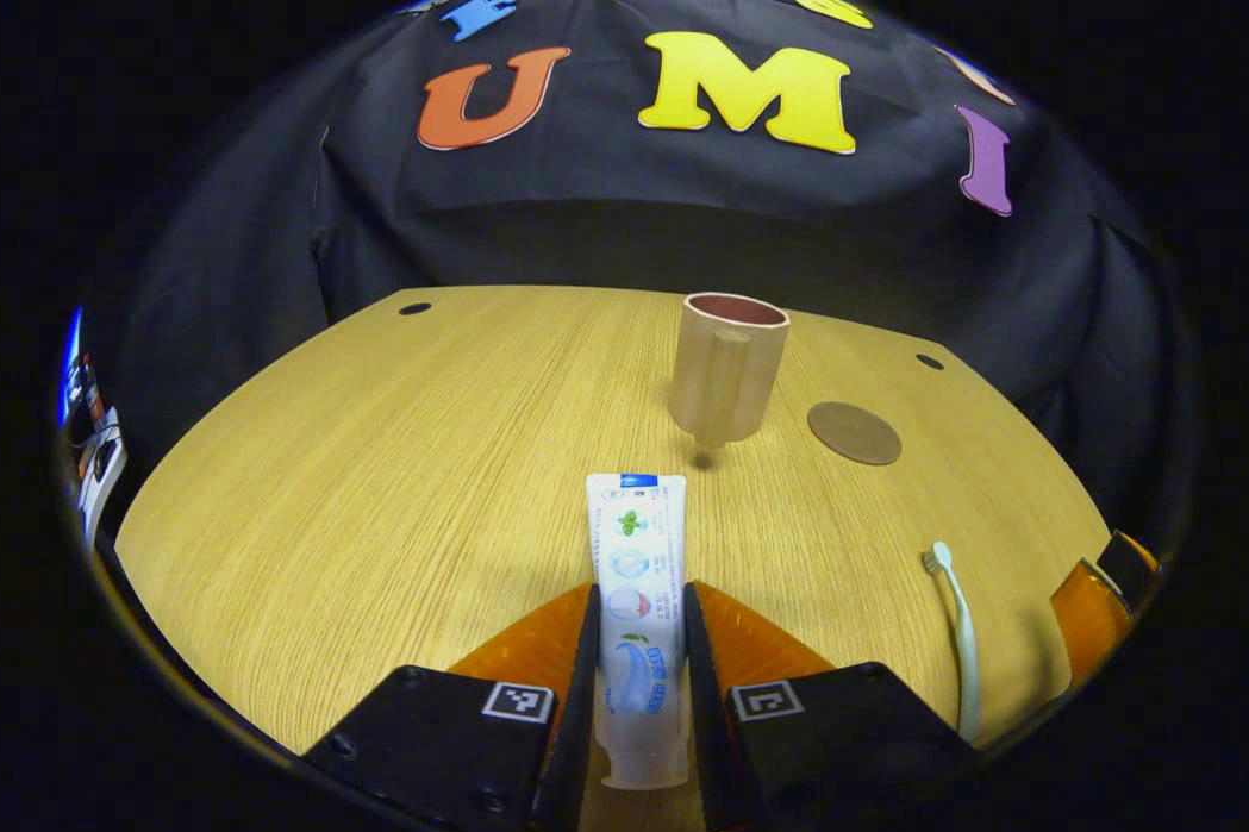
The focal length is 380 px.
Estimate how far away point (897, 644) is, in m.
0.13
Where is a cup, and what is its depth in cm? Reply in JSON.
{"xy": [725, 376], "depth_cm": 19.4}
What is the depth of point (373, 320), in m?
0.42
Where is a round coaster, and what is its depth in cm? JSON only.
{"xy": [847, 426], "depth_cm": 28.6}
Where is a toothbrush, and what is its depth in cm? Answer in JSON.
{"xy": [937, 557], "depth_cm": 16.4}
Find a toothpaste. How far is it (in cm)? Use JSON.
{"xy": [635, 504], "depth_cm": 13.0}
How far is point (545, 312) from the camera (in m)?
0.44
